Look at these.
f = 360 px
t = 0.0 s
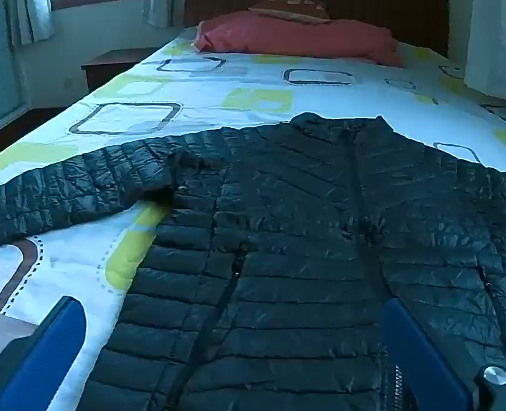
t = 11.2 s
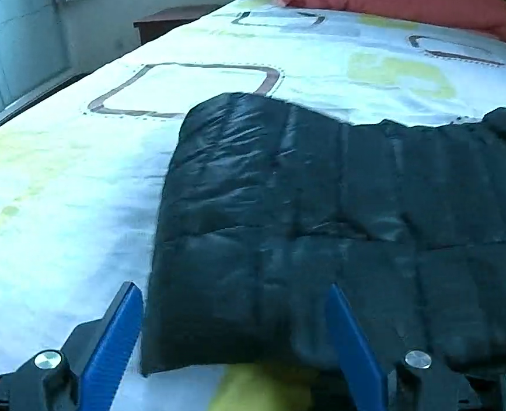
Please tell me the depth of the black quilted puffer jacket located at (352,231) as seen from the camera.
The depth of the black quilted puffer jacket located at (352,231) is 0.205 metres.

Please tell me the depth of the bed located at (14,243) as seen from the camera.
The distance between the lens and the bed located at (14,243) is 0.228 metres.

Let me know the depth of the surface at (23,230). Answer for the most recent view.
The depth of the surface at (23,230) is 0.239 metres.

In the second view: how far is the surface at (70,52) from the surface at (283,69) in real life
The direct distance between the surface at (283,69) and the surface at (70,52) works out to 1.995 metres.

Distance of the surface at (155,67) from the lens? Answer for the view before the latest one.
The estimated depth of the surface at (155,67) from the camera is 1.192 metres.

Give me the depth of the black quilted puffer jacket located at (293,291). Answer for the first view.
The black quilted puffer jacket located at (293,291) lies at roughly 0.375 metres from the camera.

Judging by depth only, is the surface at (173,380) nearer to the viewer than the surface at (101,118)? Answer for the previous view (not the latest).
Yes

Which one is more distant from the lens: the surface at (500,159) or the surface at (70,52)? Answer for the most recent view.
Checking the surface at (500,159) against the surface at (70,52), the farther from the camera turns out to be the surface at (70,52).

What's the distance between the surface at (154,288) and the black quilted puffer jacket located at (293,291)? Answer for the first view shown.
Straight-line distance, the surface at (154,288) to the black quilted puffer jacket located at (293,291): 0.148 metres.

